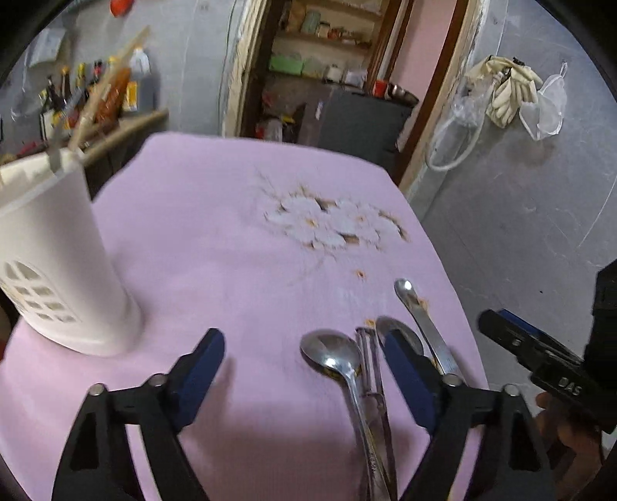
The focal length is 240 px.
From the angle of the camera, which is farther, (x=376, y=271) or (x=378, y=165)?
(x=378, y=165)

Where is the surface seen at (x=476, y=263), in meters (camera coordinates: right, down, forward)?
(0.561, -0.018, 0.630)

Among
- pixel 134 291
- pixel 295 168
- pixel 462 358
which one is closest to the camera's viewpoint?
pixel 134 291

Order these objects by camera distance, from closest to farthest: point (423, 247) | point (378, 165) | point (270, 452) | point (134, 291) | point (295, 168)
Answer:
point (270, 452), point (134, 291), point (423, 247), point (295, 168), point (378, 165)

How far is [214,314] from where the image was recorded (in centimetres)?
16.6

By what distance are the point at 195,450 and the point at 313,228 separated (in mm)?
240

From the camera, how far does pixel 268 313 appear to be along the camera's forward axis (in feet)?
0.580

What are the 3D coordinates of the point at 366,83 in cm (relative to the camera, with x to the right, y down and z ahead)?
(48.8, -145.9, 140.3)

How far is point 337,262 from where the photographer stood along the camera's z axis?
231 millimetres

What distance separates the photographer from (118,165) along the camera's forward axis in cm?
56.3

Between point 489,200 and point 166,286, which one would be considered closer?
point 166,286

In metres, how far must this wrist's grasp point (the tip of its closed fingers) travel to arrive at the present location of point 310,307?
0.058

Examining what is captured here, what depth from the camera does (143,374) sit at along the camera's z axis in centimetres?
12.0

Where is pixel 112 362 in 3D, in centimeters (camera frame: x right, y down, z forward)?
(-13.5, 6.7, 11.7)

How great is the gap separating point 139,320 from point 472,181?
0.937 m

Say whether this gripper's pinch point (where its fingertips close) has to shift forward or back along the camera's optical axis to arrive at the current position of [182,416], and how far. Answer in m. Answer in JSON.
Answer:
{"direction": "back", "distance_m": 0.068}

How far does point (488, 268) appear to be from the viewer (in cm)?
57.4

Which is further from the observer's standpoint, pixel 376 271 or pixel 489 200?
pixel 489 200

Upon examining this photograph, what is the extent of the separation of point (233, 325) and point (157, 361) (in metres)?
0.063

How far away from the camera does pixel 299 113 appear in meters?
1.458

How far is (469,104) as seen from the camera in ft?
1.512

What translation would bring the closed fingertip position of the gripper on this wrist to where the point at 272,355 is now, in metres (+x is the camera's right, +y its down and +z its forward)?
(-0.021, 0.025, 0.023)

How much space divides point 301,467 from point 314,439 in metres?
0.021

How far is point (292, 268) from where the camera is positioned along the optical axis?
0.704 ft

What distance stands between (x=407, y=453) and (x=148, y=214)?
1.082ft

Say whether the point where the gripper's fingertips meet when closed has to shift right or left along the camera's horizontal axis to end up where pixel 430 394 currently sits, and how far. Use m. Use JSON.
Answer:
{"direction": "right", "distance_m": 0.043}

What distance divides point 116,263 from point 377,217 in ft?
1.058
